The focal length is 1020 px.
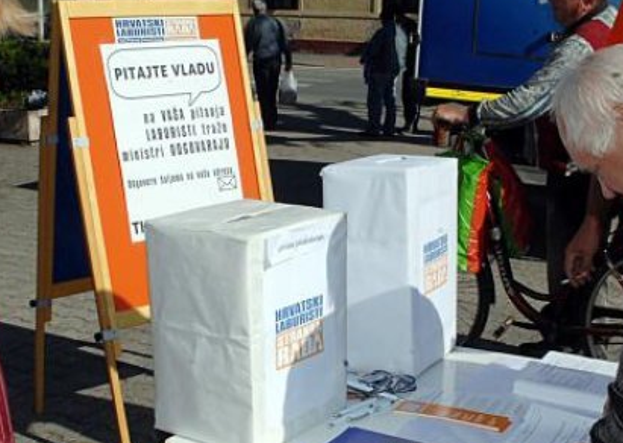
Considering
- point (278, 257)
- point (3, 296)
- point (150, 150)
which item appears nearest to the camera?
point (278, 257)

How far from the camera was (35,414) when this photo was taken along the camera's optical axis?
474cm

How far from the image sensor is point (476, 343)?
542cm

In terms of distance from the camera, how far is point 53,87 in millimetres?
4359

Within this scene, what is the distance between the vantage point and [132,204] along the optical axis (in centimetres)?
428

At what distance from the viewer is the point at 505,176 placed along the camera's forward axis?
15.9ft

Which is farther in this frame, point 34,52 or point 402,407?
point 34,52

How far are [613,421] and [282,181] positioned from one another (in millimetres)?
9443

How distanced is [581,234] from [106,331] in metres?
1.88

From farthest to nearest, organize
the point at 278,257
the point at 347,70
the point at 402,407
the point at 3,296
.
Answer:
the point at 347,70
the point at 3,296
the point at 402,407
the point at 278,257

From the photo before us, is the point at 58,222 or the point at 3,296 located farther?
the point at 3,296

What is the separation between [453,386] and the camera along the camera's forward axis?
2.59 metres

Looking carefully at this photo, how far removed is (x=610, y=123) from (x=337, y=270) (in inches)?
29.1

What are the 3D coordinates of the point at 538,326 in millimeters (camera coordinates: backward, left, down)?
(-5059, -1129, 523)

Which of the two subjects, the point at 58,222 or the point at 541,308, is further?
the point at 541,308

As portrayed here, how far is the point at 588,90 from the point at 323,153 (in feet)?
37.6

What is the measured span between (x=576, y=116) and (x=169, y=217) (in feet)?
2.90

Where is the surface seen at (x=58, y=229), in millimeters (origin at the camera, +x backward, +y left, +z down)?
(-4577, 1130, 37)

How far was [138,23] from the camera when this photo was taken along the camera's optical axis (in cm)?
438

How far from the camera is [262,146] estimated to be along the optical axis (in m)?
4.92

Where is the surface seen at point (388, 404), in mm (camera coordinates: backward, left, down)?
(-2433, -184, 435)

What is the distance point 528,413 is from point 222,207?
85 centimetres

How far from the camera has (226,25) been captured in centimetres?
472
